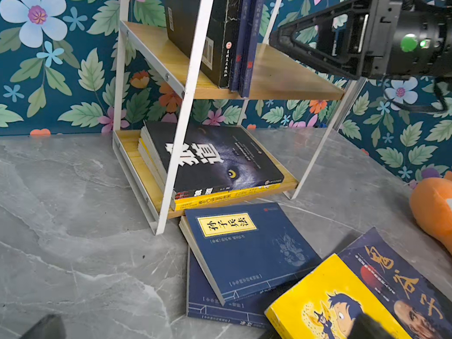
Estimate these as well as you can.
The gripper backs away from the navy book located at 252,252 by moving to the left.
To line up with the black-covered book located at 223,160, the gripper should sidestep right.
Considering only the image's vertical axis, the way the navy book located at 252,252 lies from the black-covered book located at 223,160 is down.
